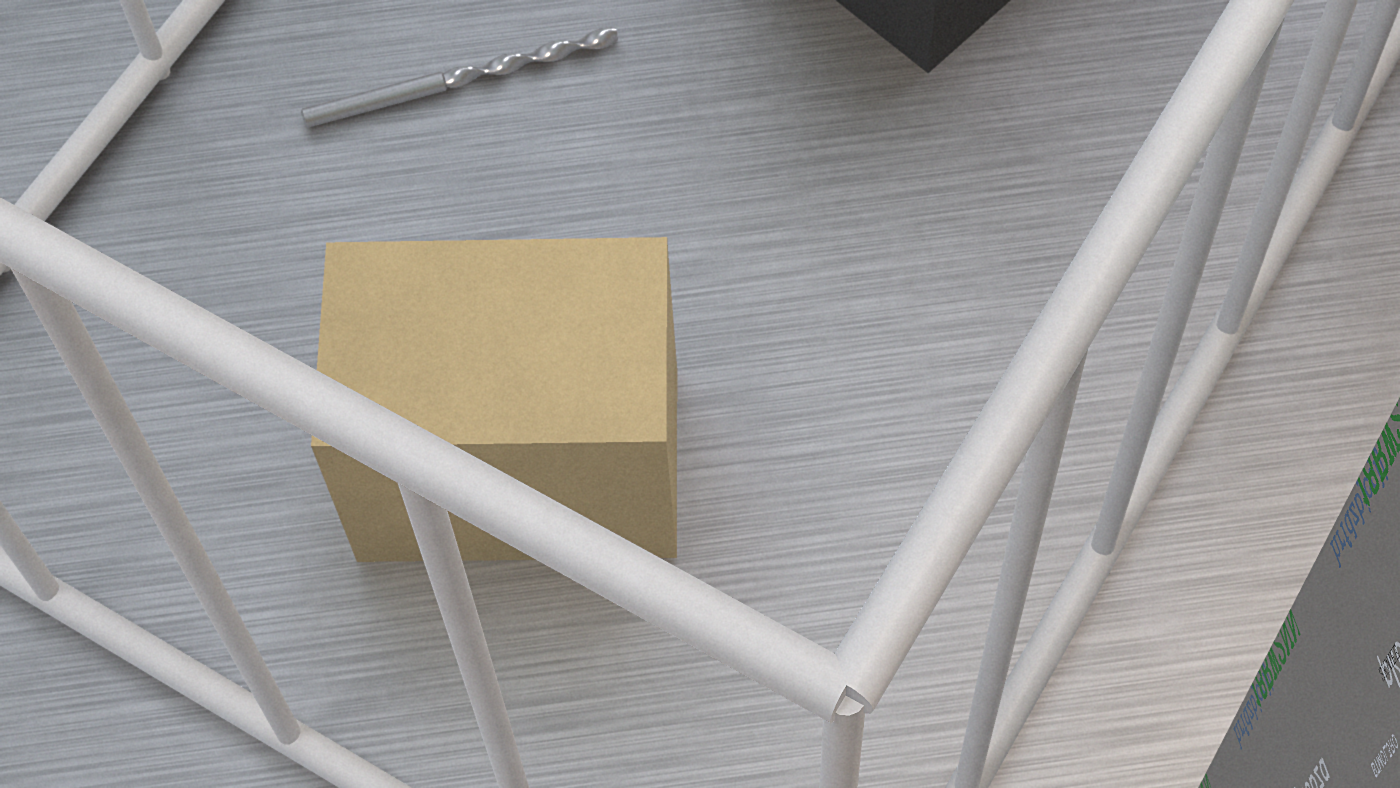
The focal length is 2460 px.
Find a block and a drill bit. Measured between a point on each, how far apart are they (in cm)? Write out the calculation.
Block: at (510, 377), depth ≈ 36.1 cm
Drill bit: at (449, 79), depth ≈ 43.3 cm
Offset in the image plane ≈ 5.5 cm
Depth offset = 43.3 − 36.1 = 7.2 cm
Straight-line distance = √(offset in the image plane² + depth offset²) = √(5.5² + 7.2²) = 9.1 cm
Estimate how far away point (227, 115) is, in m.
0.434
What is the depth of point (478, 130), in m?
0.432
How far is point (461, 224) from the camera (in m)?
0.423
